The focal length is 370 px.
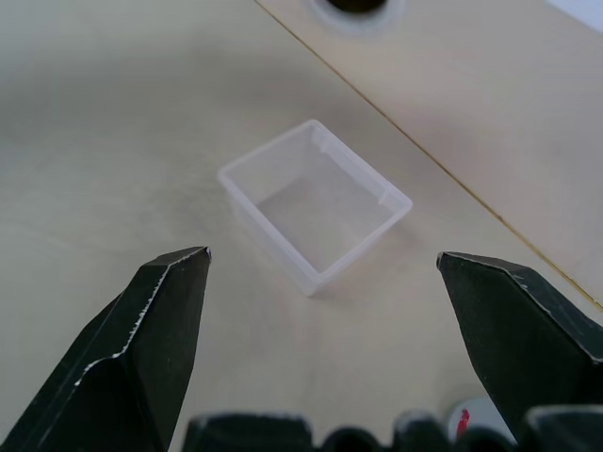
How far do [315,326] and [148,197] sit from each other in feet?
0.456

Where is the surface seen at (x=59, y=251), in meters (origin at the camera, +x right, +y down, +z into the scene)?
(-0.139, 0.014, 0.220)

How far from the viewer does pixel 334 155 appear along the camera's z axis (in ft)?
0.799

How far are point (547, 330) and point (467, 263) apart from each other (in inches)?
1.06

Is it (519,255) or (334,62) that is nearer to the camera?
(519,255)

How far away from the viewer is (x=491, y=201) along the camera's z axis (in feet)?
0.978

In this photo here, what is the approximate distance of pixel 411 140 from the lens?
0.327 meters

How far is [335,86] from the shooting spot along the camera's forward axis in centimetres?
35.1

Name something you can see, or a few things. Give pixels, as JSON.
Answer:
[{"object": "small clear square plastic box", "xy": [316, 202]}]

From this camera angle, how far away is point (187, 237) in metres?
0.239

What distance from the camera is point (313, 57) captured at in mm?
371

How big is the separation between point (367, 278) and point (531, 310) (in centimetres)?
17.3

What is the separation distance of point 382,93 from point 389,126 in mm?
47

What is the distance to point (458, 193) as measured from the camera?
0.976ft

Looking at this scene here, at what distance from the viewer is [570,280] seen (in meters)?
0.267

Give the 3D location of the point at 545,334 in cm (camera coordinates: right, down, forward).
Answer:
(4.4, 1.9, 6.4)

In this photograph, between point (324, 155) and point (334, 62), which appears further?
point (334, 62)
